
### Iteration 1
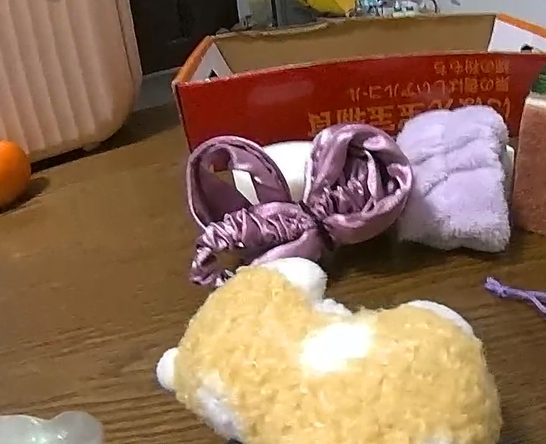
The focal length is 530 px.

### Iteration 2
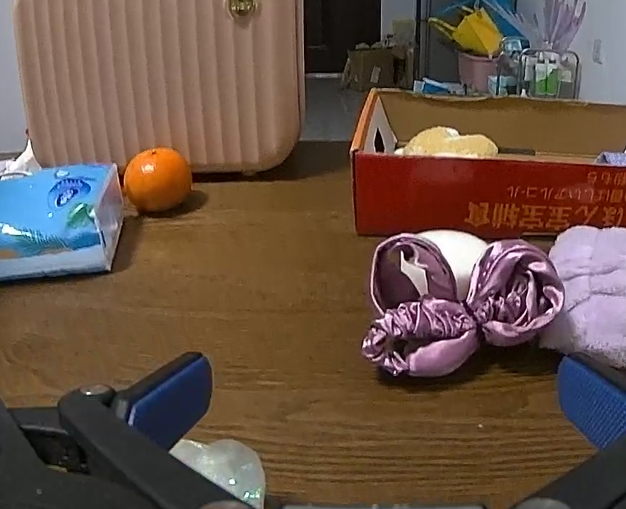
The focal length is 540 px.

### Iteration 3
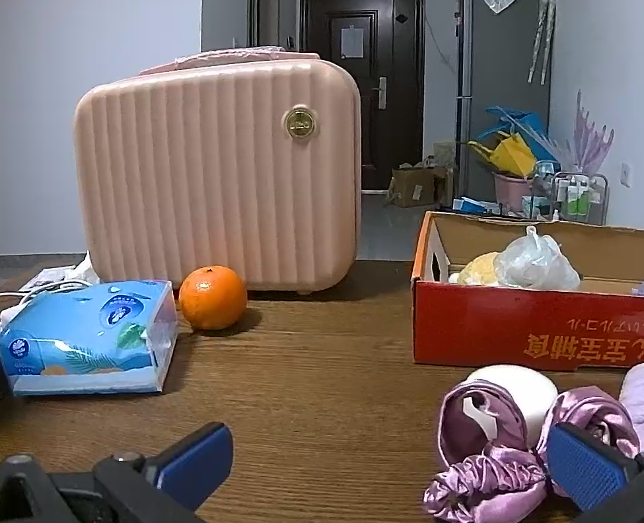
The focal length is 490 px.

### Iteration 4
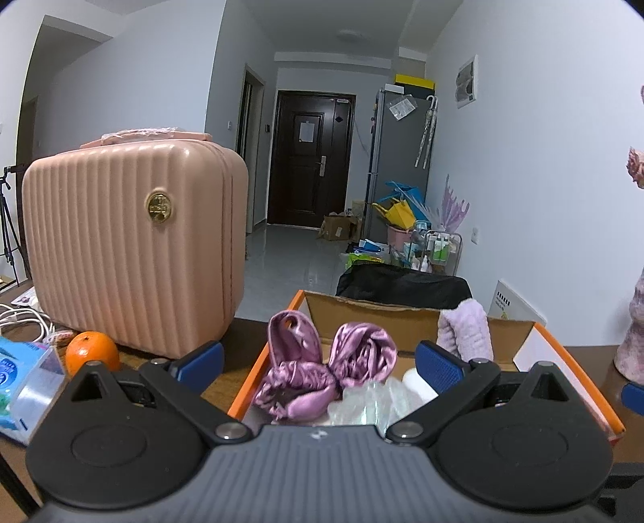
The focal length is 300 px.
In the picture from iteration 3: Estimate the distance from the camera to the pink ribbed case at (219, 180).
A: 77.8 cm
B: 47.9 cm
B
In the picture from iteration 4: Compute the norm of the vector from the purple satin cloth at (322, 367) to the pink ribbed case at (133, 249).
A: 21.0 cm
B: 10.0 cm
A
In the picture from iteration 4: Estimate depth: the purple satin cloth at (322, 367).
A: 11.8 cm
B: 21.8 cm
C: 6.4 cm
B
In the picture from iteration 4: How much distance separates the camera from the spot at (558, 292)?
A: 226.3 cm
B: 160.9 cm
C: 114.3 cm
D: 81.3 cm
D
